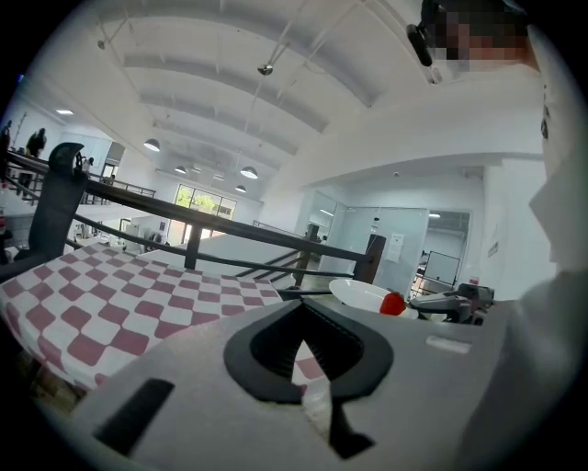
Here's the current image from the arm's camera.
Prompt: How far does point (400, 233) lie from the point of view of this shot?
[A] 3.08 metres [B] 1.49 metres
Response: A

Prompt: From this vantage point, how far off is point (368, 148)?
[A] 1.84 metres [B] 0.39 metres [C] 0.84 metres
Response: A

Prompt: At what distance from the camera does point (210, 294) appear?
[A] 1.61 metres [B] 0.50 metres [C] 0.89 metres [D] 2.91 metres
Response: B

